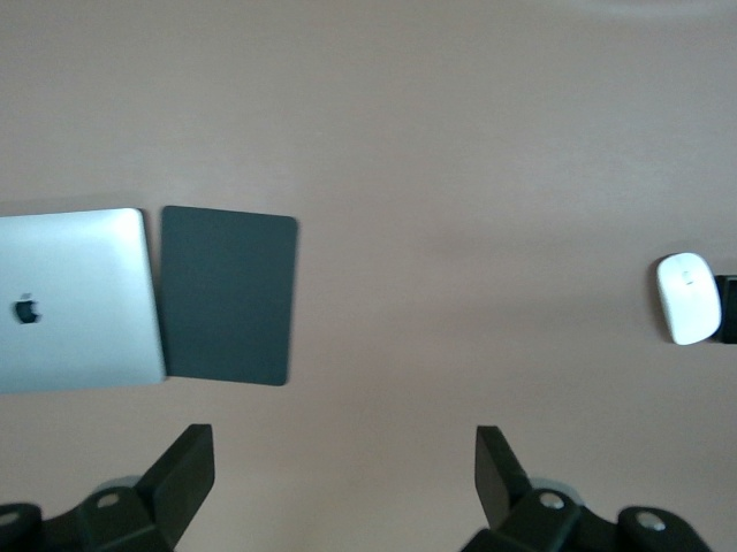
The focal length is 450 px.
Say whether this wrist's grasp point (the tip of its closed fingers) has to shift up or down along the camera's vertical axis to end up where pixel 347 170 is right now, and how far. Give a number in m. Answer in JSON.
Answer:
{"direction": "up", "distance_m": 0.189}

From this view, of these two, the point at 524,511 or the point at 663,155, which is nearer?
the point at 524,511

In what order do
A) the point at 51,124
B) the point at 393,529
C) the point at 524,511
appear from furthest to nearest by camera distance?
the point at 393,529 > the point at 51,124 > the point at 524,511

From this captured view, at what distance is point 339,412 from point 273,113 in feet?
1.196

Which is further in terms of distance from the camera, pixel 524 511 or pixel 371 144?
pixel 371 144

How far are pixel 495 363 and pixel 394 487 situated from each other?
0.206 meters

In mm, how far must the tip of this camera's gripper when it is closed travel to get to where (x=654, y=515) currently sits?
100

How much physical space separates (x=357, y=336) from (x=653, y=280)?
0.366 m

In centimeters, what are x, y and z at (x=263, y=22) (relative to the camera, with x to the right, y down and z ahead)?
(-12.0, -28.5, 48.7)

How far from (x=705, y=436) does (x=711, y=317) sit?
0.547 feet

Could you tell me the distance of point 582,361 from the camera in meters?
0.552

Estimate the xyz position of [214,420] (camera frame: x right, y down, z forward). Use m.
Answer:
(-0.197, 0.175, 0.556)

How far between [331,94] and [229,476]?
48.5 centimetres

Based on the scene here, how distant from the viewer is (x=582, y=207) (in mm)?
523

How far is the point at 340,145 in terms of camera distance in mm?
508

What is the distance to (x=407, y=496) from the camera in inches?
22.65

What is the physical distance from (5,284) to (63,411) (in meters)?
0.168

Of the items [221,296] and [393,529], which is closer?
[221,296]

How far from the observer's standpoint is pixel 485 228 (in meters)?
0.525

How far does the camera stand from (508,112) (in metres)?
0.505

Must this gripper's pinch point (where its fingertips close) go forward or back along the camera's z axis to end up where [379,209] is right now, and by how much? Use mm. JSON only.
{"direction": "forward", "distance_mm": 356}

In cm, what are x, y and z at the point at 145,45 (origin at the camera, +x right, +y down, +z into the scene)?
(-25.0, -26.1, 48.9)

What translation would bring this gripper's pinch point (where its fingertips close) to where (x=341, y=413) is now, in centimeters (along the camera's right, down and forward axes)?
(-2.8, 10.3, 39.3)

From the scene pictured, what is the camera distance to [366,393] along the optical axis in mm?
553

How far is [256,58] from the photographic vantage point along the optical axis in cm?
49.2

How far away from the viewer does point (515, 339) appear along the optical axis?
546 mm

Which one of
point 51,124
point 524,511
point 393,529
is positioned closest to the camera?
point 524,511
